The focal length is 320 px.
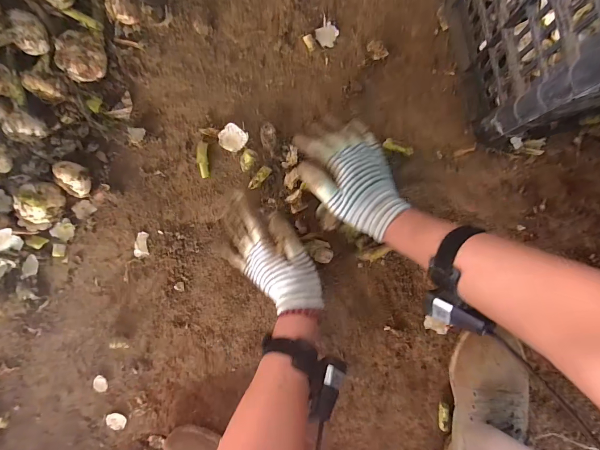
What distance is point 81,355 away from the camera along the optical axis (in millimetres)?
486

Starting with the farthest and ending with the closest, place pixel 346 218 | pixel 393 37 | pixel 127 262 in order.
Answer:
pixel 127 262, pixel 393 37, pixel 346 218

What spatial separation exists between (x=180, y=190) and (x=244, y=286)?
0.559 ft

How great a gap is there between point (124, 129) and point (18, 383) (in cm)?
43.9

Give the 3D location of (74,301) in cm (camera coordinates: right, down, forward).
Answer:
(-34.5, 11.7, 48.2)

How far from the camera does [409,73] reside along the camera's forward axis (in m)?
0.430

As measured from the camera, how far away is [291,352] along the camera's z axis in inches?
13.50

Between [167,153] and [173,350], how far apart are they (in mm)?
295

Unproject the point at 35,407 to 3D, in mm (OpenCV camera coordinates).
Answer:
(-420, 289, 500)

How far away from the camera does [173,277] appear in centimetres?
47.0

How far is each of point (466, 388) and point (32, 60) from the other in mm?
731

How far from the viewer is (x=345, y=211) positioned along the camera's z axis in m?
0.385

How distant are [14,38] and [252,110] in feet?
0.968

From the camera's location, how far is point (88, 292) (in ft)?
1.569

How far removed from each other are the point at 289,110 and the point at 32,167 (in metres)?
0.384

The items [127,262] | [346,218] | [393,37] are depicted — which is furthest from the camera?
[127,262]

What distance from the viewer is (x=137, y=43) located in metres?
0.451

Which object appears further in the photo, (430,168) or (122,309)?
(122,309)

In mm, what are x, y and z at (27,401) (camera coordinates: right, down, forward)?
(-432, 280, 500)

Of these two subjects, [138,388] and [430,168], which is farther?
[138,388]

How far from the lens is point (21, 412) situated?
49.9cm

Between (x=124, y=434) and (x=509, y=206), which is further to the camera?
(x=124, y=434)

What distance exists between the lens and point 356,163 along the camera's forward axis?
1.274 feet
